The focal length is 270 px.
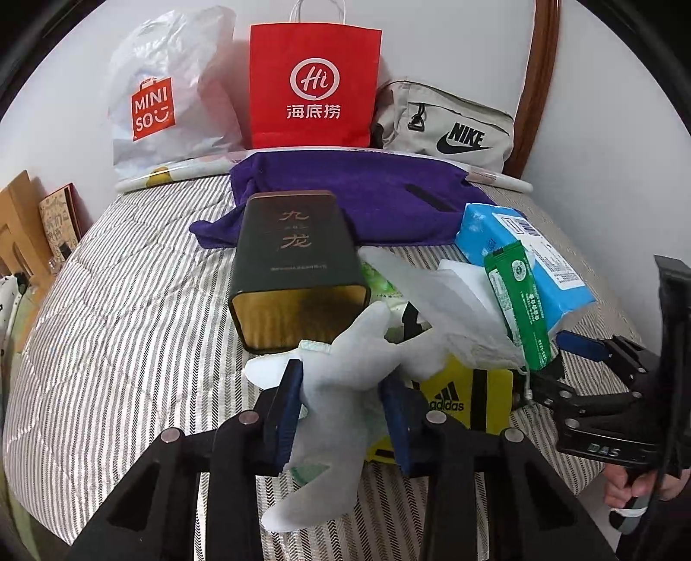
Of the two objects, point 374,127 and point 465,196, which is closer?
point 465,196

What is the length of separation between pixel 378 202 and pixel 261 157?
187 mm

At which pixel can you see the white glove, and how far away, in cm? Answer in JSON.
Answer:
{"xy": [341, 389], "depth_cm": 10.7}

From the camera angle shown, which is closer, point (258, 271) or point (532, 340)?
point (258, 271)

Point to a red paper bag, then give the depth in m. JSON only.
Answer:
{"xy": [315, 82], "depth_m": 0.344}

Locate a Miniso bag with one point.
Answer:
[169, 95]

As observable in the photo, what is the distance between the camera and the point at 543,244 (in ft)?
0.704

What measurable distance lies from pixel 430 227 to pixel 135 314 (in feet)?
1.002

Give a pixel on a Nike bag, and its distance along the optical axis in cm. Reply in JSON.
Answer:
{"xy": [449, 130], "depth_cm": 41.5}

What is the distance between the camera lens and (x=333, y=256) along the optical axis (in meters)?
0.155

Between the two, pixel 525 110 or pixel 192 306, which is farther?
pixel 525 110

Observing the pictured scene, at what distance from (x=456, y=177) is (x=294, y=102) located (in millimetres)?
308

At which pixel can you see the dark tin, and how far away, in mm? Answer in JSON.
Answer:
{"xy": [298, 268], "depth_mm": 145}

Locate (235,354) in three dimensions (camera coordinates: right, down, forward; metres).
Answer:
(-0.074, 0.039, 0.174)

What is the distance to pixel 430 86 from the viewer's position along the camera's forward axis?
1.244 ft

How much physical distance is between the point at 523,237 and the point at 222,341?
28.7 centimetres

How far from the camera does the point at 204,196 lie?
1.069 feet

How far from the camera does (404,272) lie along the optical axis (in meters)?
0.148

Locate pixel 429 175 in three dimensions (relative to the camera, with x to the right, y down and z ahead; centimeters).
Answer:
(14.8, -20.7, 39.3)

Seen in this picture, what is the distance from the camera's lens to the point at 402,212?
0.254 meters

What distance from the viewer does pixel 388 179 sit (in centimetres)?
38.8

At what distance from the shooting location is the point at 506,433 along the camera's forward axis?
0.063 m

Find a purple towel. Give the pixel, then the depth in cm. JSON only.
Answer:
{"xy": [359, 190], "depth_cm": 34.9}
